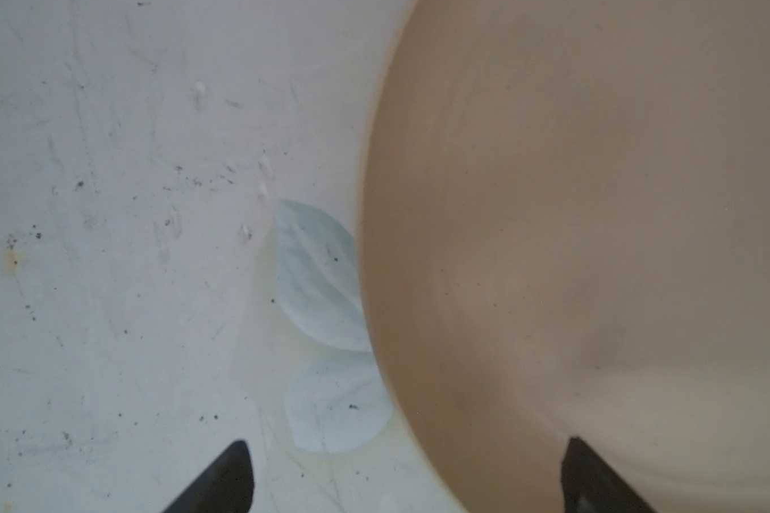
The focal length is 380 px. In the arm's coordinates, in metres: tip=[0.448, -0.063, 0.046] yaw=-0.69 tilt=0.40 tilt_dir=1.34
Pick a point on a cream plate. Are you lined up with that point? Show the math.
Cream plate: at (669, 179)
Going straight down, the gripper lands at: (421, 394)
Gap right in the picture ≈ 0.071 m
Gap up in the picture ≈ 0.065 m
Picture right, in the arm's axes = (cos(yaw), sin(yaw)) = (cos(-0.69), sin(-0.69)) = (0.771, -0.637)
Picture up, in the arm's axes = (-sin(yaw), cos(yaw)) = (0.637, 0.771)
Move = gap right × picture right + gap up × picture up = 0.071 × (0.771, -0.637) + 0.065 × (0.637, 0.771) = (0.096, 0.005) m
Target = tip + move = (0.448, -0.063) + (0.096, 0.005) = (0.544, -0.058) m
Length of the move = √(0.096² + 0.005²) = 0.096 m
Lined up (within 0.02 m)? 0.096 ≥ 0.02, so no
